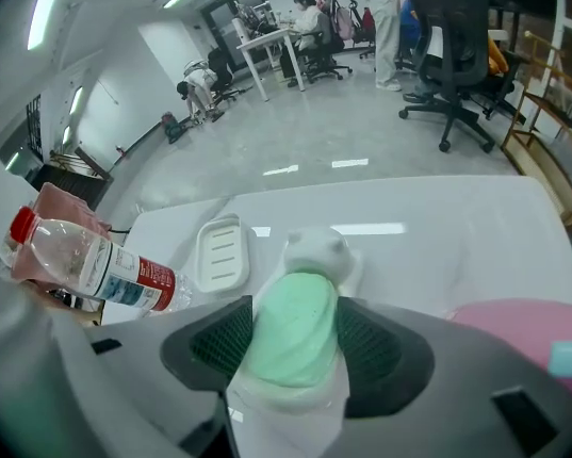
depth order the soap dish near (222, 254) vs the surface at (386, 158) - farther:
the surface at (386, 158)
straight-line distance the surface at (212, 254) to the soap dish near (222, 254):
1.5 centimetres
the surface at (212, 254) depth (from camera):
21.2 centimetres
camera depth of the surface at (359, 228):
18.1 centimetres
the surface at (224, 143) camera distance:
146.0 centimetres
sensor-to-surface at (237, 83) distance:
333.5 centimetres
